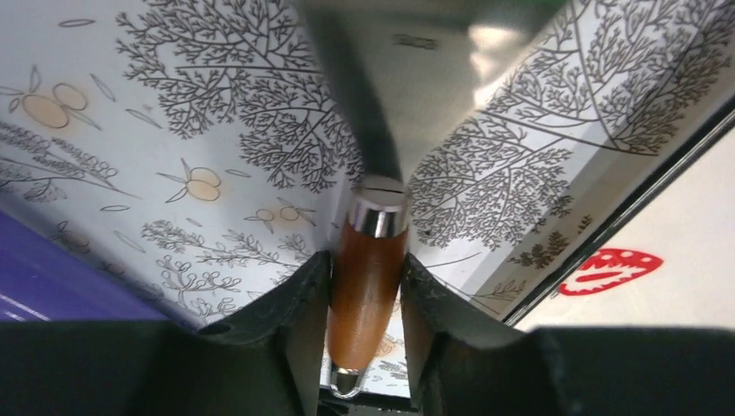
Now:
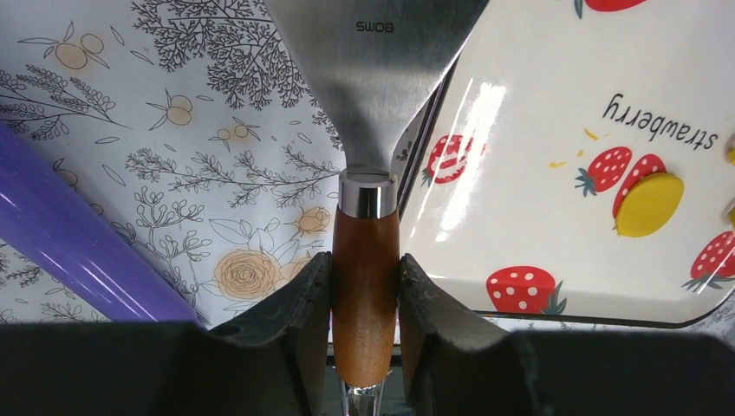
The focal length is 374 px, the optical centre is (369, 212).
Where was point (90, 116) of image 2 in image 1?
[88, 182]
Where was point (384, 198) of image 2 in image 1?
moved
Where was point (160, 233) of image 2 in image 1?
[191, 296]
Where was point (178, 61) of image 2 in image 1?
[197, 126]
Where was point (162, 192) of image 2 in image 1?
[189, 263]
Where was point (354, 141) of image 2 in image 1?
moved
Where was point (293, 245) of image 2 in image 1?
hidden
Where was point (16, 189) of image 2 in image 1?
out of view
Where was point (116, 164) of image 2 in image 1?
[130, 232]
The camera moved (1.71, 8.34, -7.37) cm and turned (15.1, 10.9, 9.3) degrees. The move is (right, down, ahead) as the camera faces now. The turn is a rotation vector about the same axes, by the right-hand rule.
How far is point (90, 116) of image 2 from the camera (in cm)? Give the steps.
In image 1: (88, 182)
Lens distortion: small
With the camera's turn undone = (88, 182) rotated by (-15.1, -10.9, -9.3) degrees = (-49, 349)
Disparity in y = 349 - 116 = 233 px
Pixels from centre = 349 - 212 = 137 px
Depth = (focal length × move down - pixels from centre × move ahead) / disparity = (374 × 8.34 - 137 × (-7.37)) / 233 = (3119.16 - (-1009.69)) / 233 = 4128.85 / 233 = 17.7 cm
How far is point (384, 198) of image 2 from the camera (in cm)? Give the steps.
In image 1: it moved, so can't triangulate
Estimated depth ≈ 11.3 cm
